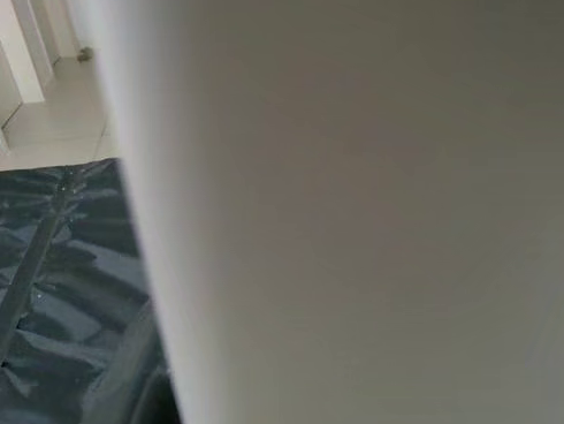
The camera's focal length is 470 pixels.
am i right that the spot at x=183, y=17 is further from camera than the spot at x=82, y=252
no

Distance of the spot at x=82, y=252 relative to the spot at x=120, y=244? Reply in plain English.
Measured in 3D, the distance from the spot at x=120, y=244 to the spot at x=82, y=252 is 2.9 centimeters.

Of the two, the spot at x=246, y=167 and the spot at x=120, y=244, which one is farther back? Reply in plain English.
Ranking the spot at x=246, y=167 and the spot at x=120, y=244 by depth, the farther comes out as the spot at x=120, y=244.

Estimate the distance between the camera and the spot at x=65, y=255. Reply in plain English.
The distance between the lens and the spot at x=65, y=255 is 37.5 centimeters.

